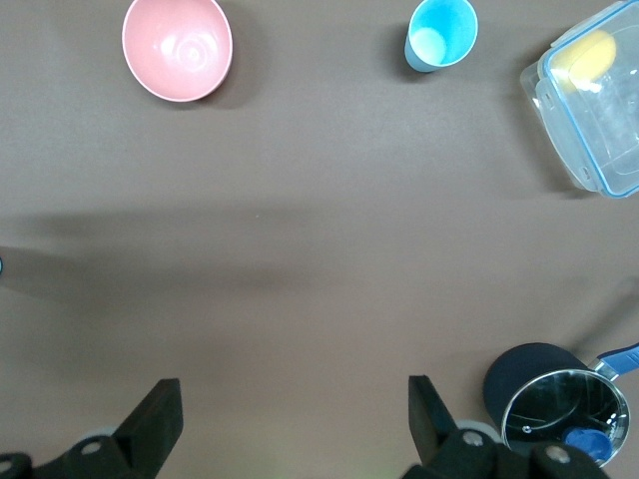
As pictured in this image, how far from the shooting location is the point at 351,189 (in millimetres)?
548

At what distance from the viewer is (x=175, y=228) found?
1.852ft

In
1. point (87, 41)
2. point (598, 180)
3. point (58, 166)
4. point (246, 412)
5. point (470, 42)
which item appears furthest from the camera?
point (246, 412)

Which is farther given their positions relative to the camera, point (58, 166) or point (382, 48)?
point (58, 166)

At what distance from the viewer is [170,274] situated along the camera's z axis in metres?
0.580

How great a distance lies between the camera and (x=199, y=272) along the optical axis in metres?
0.578

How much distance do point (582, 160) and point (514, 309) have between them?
23.4 cm

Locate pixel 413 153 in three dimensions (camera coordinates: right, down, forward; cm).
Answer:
(12.7, -12.2, 53.6)

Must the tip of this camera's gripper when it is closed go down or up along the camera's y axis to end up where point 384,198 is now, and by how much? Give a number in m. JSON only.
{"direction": "up", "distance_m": 0.121}

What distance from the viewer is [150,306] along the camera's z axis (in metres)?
0.591

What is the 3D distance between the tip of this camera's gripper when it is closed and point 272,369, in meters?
0.474

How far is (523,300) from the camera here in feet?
1.895

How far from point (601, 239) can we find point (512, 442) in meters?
0.326

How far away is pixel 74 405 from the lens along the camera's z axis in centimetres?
63.1

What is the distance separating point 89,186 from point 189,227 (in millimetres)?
154

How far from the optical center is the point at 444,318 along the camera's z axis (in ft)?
1.925

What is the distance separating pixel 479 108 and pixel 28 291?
71.9 cm

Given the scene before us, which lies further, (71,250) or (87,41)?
(71,250)

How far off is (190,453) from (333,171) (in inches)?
20.70

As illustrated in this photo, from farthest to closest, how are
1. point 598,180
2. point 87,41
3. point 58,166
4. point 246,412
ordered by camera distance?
point 246,412 > point 58,166 > point 87,41 > point 598,180

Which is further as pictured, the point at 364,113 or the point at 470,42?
the point at 364,113

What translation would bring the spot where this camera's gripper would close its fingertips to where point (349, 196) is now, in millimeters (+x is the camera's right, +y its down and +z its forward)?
(50, -124, 386)

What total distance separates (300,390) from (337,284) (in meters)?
0.188

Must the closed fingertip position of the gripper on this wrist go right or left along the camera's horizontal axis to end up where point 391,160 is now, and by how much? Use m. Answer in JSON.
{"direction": "right", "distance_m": 0.108}

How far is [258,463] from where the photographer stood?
649 millimetres

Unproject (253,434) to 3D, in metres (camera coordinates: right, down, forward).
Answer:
(-0.114, 0.321, 0.636)

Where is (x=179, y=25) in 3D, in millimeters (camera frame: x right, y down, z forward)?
(-183, -277, 491)
